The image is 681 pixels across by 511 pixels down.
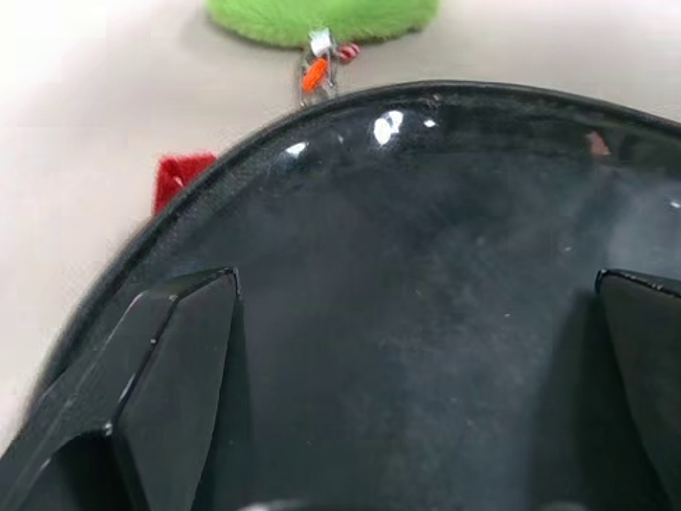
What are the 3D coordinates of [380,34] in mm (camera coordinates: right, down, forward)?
(13, -75, 183)

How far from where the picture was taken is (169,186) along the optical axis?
0.427 ft

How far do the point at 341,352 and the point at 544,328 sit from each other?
1.56 inches

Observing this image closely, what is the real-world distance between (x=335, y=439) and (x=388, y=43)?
0.474 feet

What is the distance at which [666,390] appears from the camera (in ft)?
0.255

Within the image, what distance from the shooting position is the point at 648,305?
85mm

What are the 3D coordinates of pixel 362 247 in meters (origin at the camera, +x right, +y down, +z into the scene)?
(0.005, -0.002, 0.118)

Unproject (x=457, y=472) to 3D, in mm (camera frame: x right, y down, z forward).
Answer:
(20, 37, 93)

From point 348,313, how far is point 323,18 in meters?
0.110

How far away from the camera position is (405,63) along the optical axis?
18.5 centimetres

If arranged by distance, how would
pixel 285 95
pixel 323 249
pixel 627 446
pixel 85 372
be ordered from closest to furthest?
pixel 85 372 → pixel 627 446 → pixel 323 249 → pixel 285 95

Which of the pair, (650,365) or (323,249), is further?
(323,249)

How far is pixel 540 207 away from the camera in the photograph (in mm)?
123

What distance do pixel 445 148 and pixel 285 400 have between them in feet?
0.234

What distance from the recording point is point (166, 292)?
3.16 inches

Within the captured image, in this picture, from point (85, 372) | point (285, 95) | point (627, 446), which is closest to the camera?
point (85, 372)

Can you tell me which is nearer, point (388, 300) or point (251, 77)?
point (388, 300)

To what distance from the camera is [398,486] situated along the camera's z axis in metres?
0.092

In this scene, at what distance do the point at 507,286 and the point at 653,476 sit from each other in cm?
4.2

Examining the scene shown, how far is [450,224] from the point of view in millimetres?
122

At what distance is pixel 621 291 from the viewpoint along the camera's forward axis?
96mm

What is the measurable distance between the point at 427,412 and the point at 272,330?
0.033m

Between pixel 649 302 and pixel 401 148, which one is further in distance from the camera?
pixel 401 148
